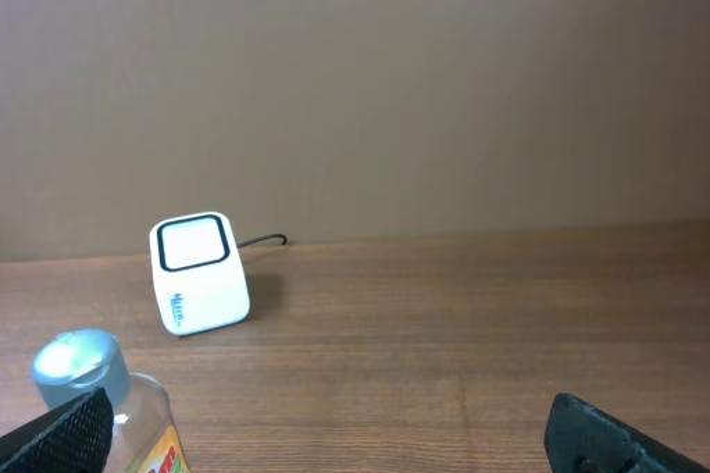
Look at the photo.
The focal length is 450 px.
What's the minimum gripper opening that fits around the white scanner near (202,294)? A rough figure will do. roughly 9 cm
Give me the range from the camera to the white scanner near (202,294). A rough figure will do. Roughly 45 cm.
